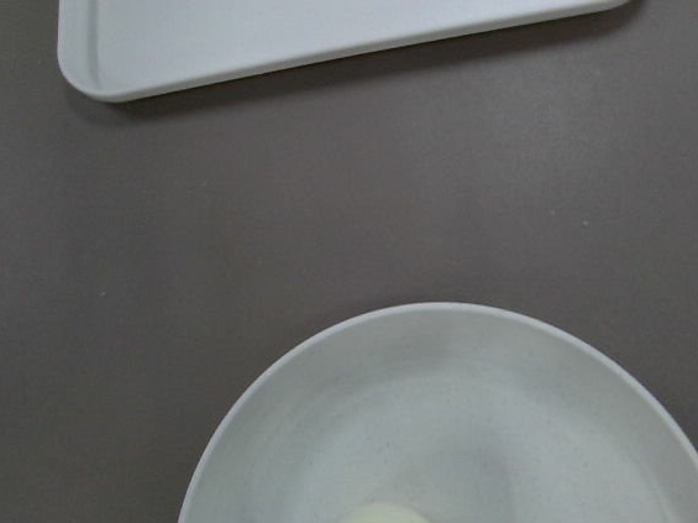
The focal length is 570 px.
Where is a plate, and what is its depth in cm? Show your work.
Pixel: (477, 417)
Endpoints: (206, 448), (692, 448)
Size in the image = 692 − 206 = 486 px
Real size ≈ 17.6 cm
Depth = focal length × real size / size in the image = 570 × 17.6 / 486 = 20.6 cm
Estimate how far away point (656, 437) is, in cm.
20.7
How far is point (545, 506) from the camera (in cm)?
21.8
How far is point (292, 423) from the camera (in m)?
0.229
